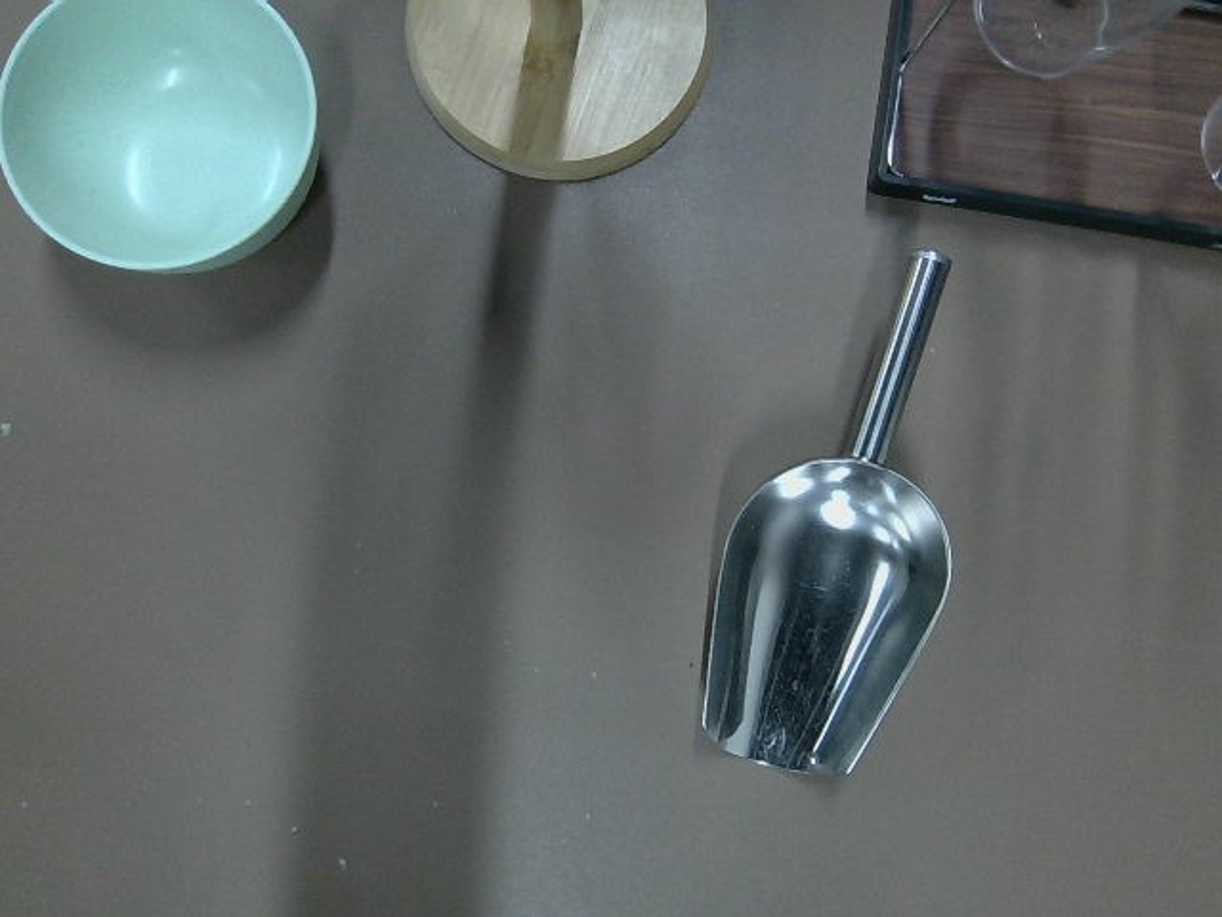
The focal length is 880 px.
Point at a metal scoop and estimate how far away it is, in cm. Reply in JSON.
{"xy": [833, 581], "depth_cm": 38.8}
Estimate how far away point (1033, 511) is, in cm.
42.2
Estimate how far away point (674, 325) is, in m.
0.43
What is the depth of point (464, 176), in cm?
42.9
